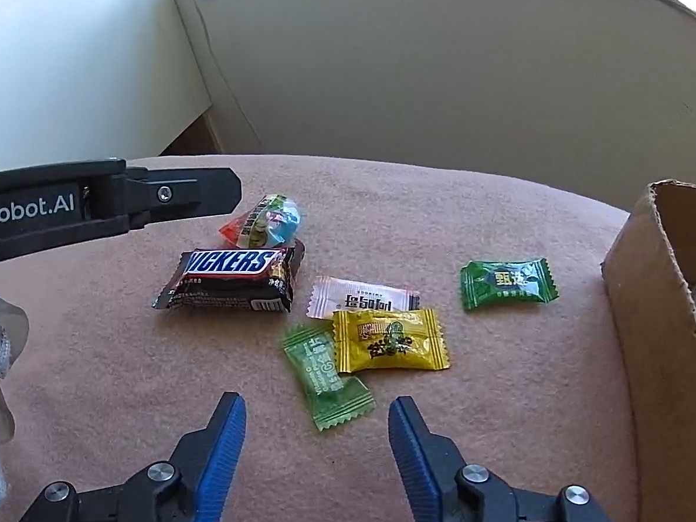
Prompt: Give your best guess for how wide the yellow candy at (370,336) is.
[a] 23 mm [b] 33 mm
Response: [a]

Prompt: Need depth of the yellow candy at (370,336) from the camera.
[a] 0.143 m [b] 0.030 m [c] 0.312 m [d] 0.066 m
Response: [a]

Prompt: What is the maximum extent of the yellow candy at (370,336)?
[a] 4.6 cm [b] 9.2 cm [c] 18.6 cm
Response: [a]

